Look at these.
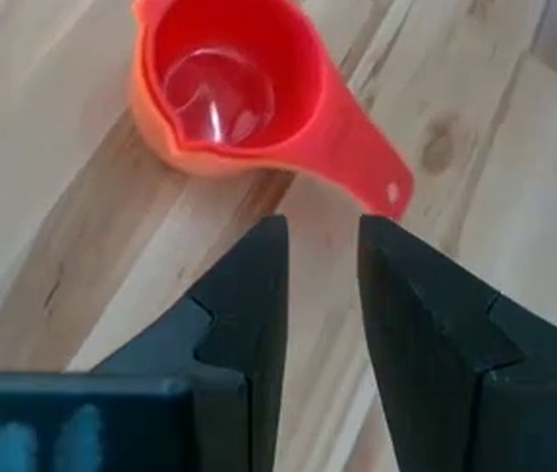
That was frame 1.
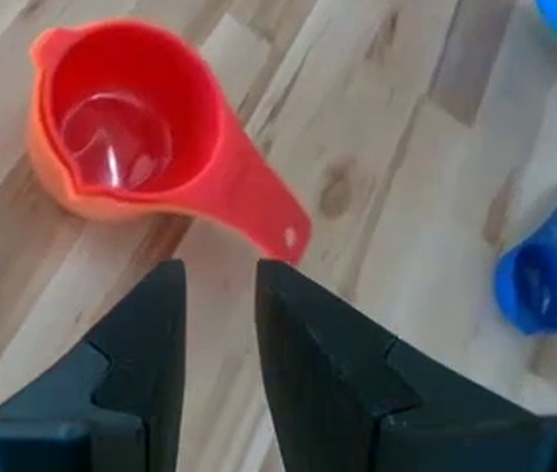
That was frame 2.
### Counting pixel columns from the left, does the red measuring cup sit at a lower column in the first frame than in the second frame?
no

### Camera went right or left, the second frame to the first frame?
left

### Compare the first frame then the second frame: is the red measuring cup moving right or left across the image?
left

